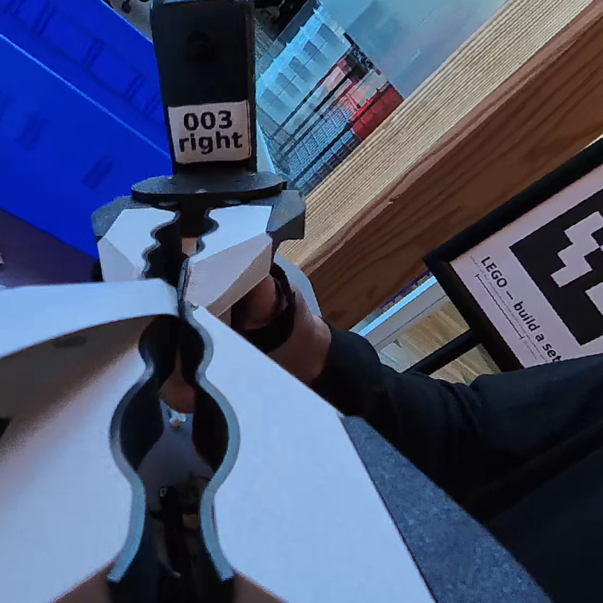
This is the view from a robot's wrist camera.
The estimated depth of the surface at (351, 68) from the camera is 467.9 centimetres.
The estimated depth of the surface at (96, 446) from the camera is 8.3 centimetres.
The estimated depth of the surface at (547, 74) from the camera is 84.5 centimetres.
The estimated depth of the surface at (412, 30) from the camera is 419.9 centimetres.
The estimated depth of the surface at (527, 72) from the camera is 84.1 centimetres.
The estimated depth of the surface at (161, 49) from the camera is 25.8 centimetres.
